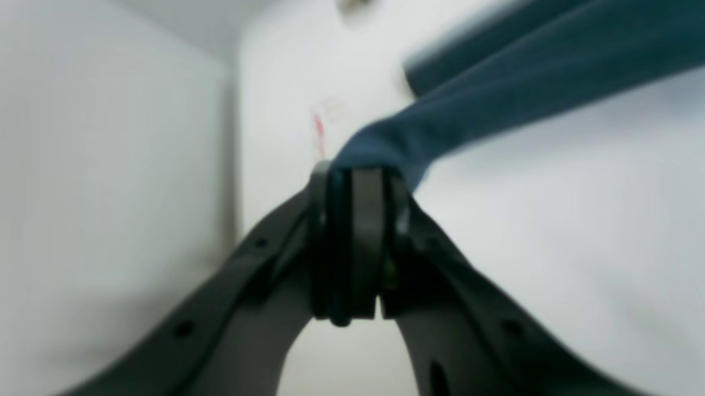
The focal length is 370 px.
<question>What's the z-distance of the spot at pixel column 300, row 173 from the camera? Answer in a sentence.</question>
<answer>The z-distance from the camera to the spot at pixel column 300, row 173 is 0.439 m.</answer>
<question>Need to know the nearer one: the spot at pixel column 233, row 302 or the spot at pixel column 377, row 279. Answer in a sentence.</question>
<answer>Between the spot at pixel column 233, row 302 and the spot at pixel column 377, row 279, the lens is nearest to the spot at pixel column 233, row 302.</answer>
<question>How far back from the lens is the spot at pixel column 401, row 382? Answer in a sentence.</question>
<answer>Measured from the camera, the spot at pixel column 401, row 382 is 0.314 m away.</answer>
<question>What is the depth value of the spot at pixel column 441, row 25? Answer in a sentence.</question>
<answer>The range from the camera to the spot at pixel column 441, row 25 is 0.359 m.</answer>
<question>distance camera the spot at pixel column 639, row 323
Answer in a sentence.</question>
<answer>The spot at pixel column 639, row 323 sits 0.247 m from the camera.</answer>
